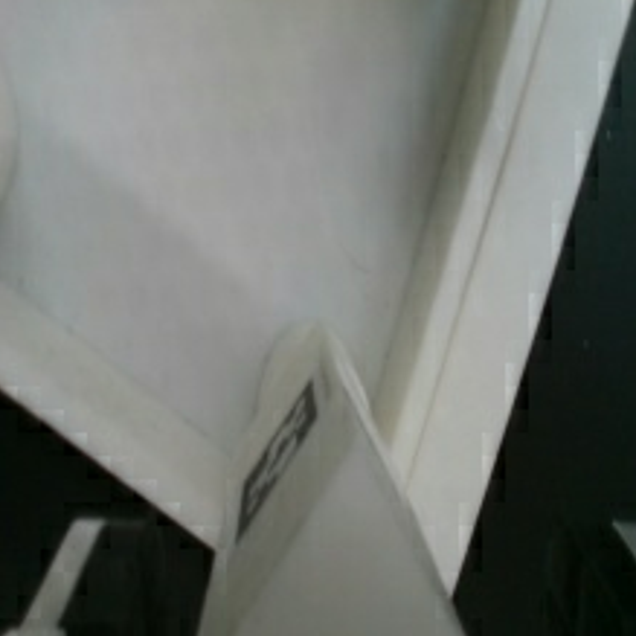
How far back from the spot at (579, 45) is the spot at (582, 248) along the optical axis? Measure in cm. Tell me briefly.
Roughly 3.4 cm.
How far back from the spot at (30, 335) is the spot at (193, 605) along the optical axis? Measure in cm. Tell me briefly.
Roughly 2.7 cm.
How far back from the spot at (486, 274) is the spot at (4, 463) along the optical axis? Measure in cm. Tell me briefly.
Roughly 2.4 cm.
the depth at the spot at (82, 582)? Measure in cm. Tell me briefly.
Approximately 7.0 cm.
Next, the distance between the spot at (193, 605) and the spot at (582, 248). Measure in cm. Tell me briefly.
~14.7 cm
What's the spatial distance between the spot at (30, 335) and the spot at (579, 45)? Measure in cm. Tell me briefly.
Around 15.4 cm.
